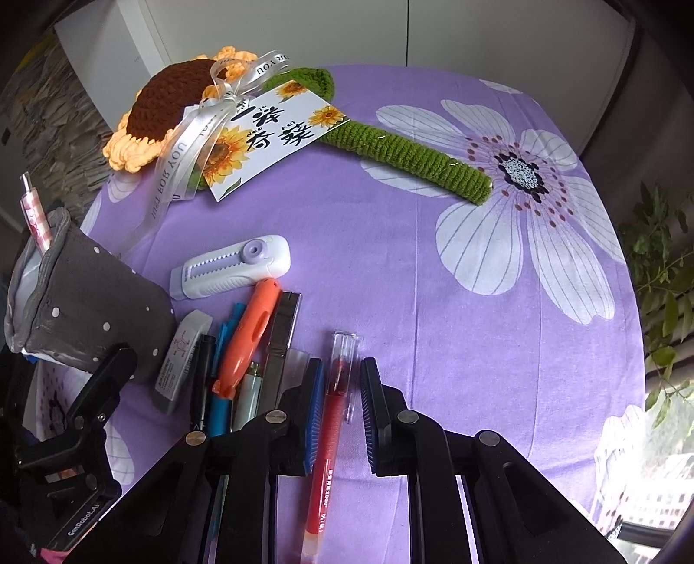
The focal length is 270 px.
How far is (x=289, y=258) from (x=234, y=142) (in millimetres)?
109

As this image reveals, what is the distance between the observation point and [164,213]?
17.2cm

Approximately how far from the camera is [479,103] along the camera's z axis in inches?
8.48

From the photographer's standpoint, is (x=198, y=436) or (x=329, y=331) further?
(x=329, y=331)

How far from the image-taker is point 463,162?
178mm

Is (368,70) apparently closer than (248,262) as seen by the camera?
No

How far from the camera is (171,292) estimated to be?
140 millimetres

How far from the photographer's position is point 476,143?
0.604ft

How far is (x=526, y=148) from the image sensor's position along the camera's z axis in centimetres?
18.4

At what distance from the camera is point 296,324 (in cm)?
13.9

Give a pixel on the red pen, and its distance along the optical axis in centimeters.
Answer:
(330, 438), 11.2 centimeters

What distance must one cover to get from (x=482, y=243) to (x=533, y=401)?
10.0cm

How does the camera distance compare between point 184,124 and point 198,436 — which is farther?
point 184,124

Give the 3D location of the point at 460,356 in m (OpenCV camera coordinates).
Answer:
(0.060, 0.031, 0.127)

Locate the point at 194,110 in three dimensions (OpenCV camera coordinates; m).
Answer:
(-0.110, -0.136, 0.137)

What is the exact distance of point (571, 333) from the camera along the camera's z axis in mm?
123

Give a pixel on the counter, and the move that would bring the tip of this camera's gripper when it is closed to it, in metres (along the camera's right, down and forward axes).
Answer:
(434, 282), offset (0.049, -0.044, 0.014)

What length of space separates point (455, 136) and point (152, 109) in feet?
0.963

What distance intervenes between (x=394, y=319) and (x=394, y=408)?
2.31 inches
